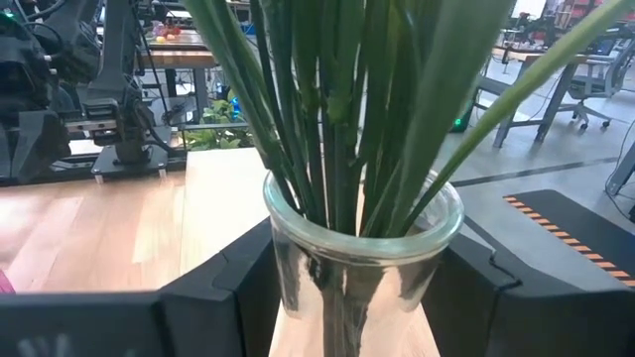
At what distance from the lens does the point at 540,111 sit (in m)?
3.42

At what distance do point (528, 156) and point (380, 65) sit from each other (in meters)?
3.50

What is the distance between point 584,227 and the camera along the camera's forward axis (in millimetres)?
2061

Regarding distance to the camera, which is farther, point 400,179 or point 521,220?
point 521,220

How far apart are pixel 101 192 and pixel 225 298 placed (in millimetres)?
590

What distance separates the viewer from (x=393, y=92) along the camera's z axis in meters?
0.07

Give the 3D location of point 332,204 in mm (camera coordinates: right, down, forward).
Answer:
(4, 7, 78)

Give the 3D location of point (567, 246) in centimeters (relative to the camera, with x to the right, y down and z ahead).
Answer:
(148.9, 41.5, 188.8)

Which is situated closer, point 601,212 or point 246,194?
point 246,194

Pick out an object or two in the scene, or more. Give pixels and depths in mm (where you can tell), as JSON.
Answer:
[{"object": "wall", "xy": [288, 263], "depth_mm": 80}, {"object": "clear glass vase", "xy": [362, 252]}]

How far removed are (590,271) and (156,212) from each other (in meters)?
2.17

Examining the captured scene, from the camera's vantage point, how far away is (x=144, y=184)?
566 mm

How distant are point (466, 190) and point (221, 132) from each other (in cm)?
228.6

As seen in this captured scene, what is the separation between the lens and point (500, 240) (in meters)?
1.89

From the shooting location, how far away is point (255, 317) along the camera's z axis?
73 millimetres

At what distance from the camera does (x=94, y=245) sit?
1.426ft

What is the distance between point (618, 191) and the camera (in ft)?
8.04

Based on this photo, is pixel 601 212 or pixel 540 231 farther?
pixel 601 212
